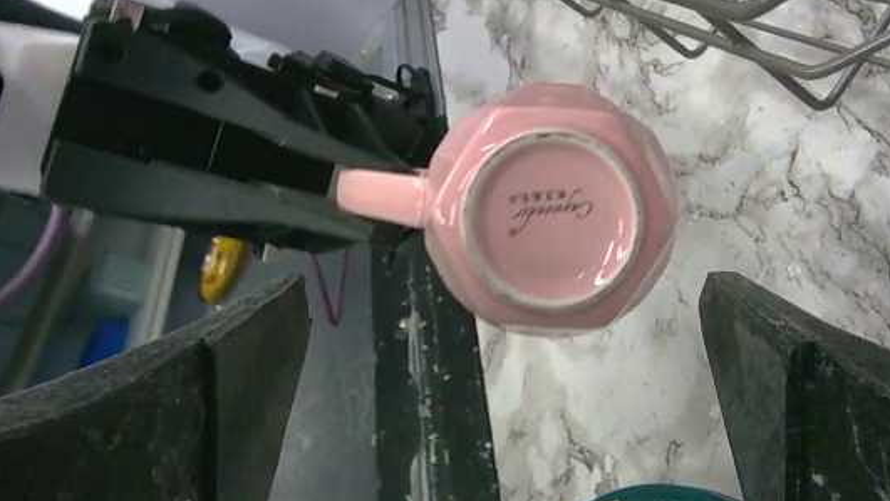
Query: What horizontal direction, left or right, takes the handle to the pink mug in this picture?
Result: right
Query: Check this for me: is the pink mug narrower than 200 mm? Return a boolean.
Result: true
